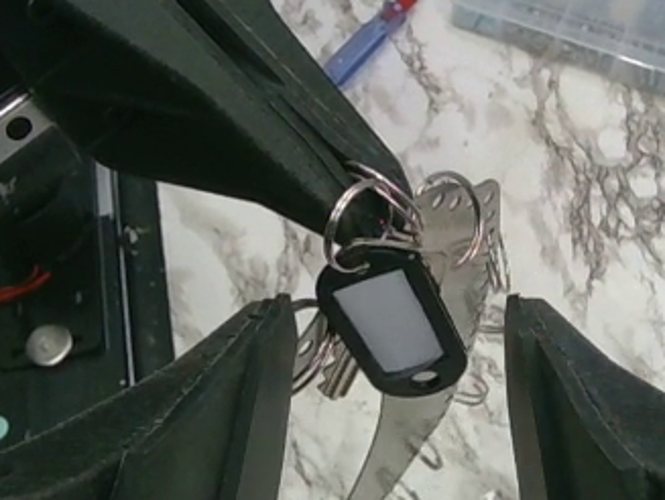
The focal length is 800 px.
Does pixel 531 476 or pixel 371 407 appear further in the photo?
pixel 371 407

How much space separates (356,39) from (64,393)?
0.353 m

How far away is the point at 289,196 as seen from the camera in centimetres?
15.6

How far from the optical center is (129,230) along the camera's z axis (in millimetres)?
608

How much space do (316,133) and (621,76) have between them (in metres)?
0.556

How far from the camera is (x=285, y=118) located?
15.0 centimetres

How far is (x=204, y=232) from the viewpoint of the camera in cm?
59.8

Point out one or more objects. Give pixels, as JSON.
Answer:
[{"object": "small split ring", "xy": [360, 204]}, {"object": "keyring", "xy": [393, 322]}]

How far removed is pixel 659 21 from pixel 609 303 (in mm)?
256

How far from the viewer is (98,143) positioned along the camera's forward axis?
19.1 centimetres

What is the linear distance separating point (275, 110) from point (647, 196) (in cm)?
49.7

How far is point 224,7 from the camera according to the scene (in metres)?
0.147

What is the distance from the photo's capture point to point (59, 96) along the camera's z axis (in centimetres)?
18.0

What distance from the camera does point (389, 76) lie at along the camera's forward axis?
25.97 inches

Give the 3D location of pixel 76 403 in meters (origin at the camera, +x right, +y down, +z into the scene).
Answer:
(-0.163, 0.098, 0.540)

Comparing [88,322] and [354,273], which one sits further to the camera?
[88,322]

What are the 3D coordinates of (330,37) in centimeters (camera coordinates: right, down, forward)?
(-0.1, -18.4, 68.7)

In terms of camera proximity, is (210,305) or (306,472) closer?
(306,472)
